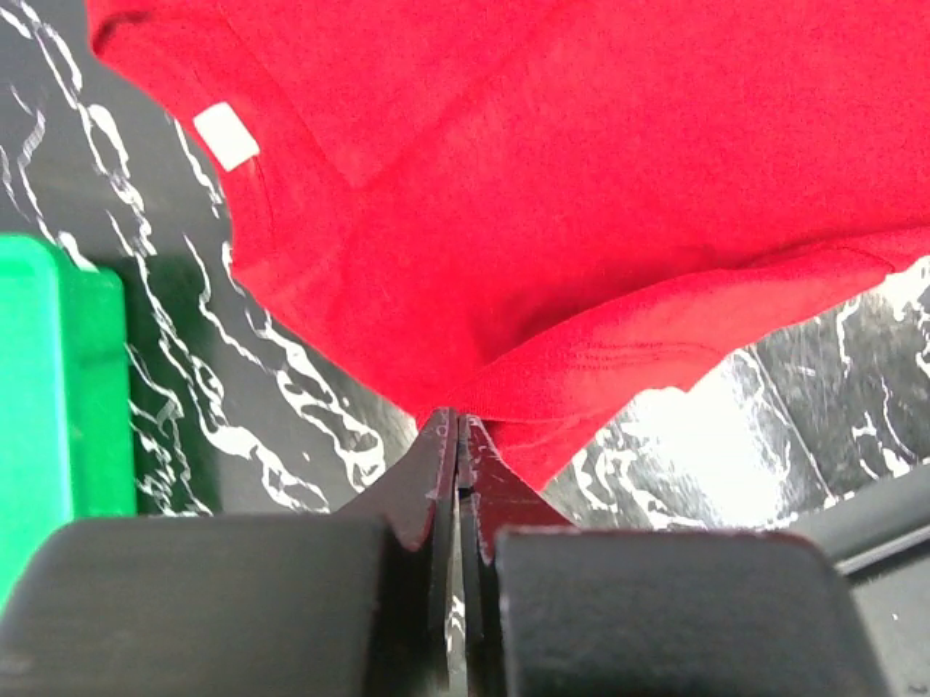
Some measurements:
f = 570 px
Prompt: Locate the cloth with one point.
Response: (x=583, y=190)

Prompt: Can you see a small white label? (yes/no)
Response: yes

